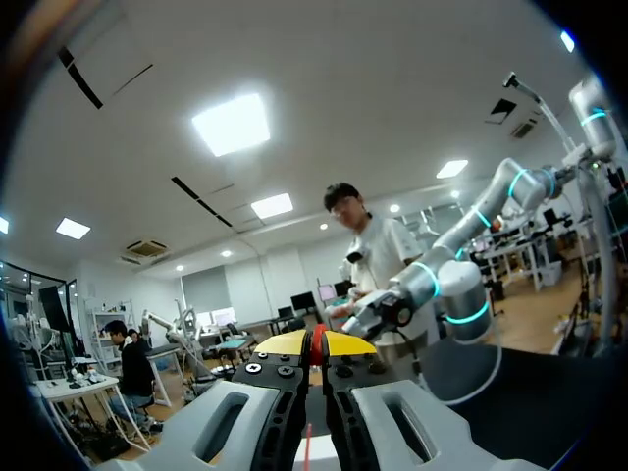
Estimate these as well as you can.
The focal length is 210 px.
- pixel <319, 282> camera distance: 508.5 cm
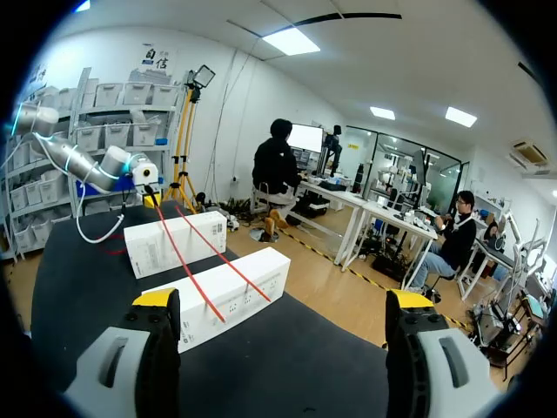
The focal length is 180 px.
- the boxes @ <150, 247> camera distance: 32.9 cm
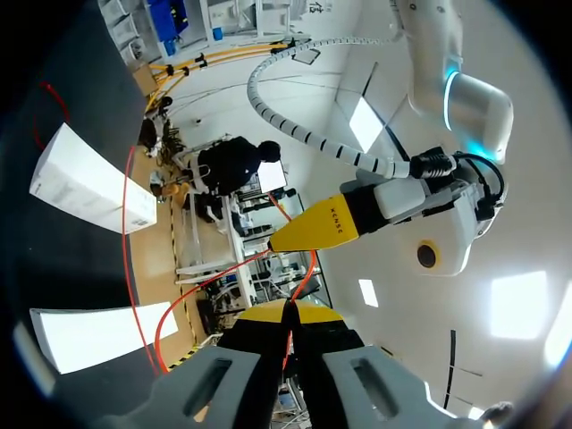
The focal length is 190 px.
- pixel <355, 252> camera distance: 361.0 cm
